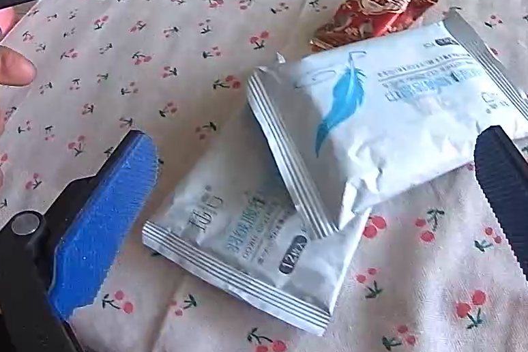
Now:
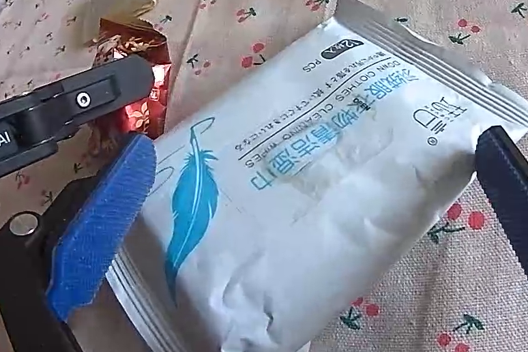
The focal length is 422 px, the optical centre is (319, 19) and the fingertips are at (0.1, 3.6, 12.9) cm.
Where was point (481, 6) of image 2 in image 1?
[505, 11]
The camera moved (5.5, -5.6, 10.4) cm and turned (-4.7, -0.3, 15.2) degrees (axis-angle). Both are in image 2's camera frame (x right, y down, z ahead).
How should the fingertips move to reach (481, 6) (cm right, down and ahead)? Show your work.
Same point in image 1: (505, 11)
Lens distortion: noticeable, but triangulation still works here
With the camera's turn undone = (505, 11) rotated by (4.7, 0.3, -15.2) degrees = (496, -73)
Disparity in y = -73 - 6 = -79 px
Pixels from centre = -73 - 19 = -92 px
Depth = (focal length * move down - pixels from centre * move ahead) / disparity = (422 * (-5.6) - (-92) * 10.4) / (-79) = (-2363.2 - (-956.8)) / (-79) = -1406.4 / (-79) = 17.8 cm
Right of the camera ~ 7.2 cm
Down from the camera ~ -0.6 cm
From the fingertips = (right, down, depth) - fingertips = (7.2, -0.6, 17.8) - (0.1, 3.6, 12.9) = (7.1, -4.2, 4.9) cm
Is that point where the fingertips would close? no
